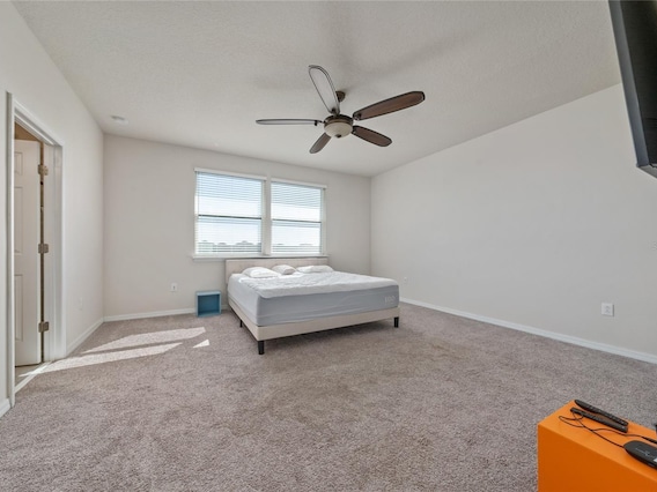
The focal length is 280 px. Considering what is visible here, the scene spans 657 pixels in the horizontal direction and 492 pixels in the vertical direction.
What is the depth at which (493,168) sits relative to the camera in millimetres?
3778

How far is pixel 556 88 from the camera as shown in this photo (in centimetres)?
277

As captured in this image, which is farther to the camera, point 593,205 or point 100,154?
point 100,154

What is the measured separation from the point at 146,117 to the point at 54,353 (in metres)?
2.65

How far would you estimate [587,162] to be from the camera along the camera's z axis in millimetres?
2951

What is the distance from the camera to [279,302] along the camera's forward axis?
2.78 meters

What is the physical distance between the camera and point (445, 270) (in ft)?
14.5

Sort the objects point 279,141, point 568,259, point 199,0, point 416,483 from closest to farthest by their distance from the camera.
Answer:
1. point 416,483
2. point 199,0
3. point 568,259
4. point 279,141

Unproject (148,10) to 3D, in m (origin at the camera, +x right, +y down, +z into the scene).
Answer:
(-1.21, -1.57, 1.85)

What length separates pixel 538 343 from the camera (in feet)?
9.84

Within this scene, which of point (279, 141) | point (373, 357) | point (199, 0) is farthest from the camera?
point (279, 141)

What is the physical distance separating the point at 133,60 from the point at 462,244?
4.33 metres

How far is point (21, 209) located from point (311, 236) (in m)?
3.84

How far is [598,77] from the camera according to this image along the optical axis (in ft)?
8.52

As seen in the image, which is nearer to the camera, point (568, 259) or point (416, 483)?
point (416, 483)

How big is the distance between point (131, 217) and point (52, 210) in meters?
1.48

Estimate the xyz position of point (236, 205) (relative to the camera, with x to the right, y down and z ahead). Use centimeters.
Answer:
(-155, -69, 466)

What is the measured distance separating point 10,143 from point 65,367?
1786 mm

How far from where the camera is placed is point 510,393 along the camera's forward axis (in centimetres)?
198

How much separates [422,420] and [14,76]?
3.42 metres

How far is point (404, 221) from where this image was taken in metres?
5.22

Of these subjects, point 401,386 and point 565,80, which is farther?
point 565,80

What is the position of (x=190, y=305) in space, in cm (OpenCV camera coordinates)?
(-214, 92, 428)
